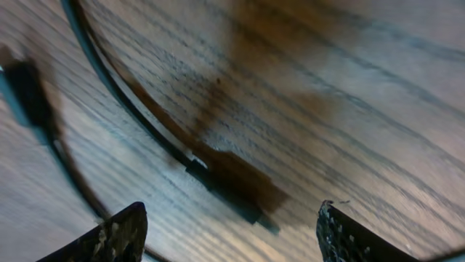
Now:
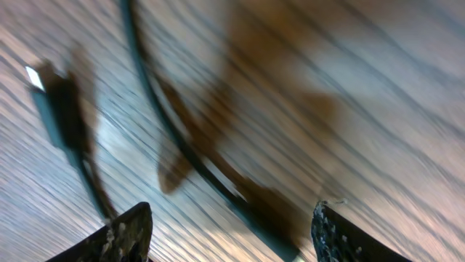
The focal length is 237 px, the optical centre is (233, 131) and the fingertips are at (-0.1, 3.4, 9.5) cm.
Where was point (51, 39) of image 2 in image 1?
[5, 25]
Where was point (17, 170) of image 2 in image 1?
out of view
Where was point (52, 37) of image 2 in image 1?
[5, 23]
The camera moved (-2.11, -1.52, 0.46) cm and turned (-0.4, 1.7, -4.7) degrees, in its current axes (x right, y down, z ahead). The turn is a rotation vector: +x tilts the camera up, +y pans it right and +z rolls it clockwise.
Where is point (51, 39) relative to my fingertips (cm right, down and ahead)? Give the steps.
Same point in image 1: (5, 25)
Lens distortion: small
Without the rotation = (5, 25) rotated by (0.4, -1.7, 4.7) degrees = (0, 1)
Parallax in x = 0 - 51 = -51 px
Pixels from centre = 0 - 233 = -233 px
Depth = (focal length × move right - pixels from centre × move ahead) / parallax = (237 × (-2.11) - (-233) × 0.46) / (-51) = (-500.07 - (-107.18)) / (-51) = -392.89 / (-51) = 7.7 cm
Right of the camera = (x - centre x) × depth / focal length = (51 - 233) × 7.7 / 237 = -5.9 cm
Down from the camera = (y - centre y) × depth / focal length = (39 - 131) × 7.7 / 237 = -3.0 cm
Offset = (right, down, depth) - fingertips = (-5.9, -3.0, 7.7) - (-0.1, 3.4, 9.5) = (-5.8, -6.4, -1.8) cm
If I closed now, would that point be between the fingertips? no
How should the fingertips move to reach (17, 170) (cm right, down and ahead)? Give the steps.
Same point in image 1: out of view, so can't triangulate
Depth ≈ 10.5 cm
Right of the camera = (x - centre x) × depth / focal length = (17 - 233) × 10.5 / 237 = -9.6 cm
Down from the camera = (y - centre y) × depth / focal length = (170 - 131) × 10.5 / 237 = 1.7 cm
Offset = (right, down, depth) - fingertips = (-9.6, 1.7, 10.5) - (-0.1, 3.4, 9.5) = (-9.5, -1.7, 1.0) cm
If I closed now, would that point be between the fingertips? no
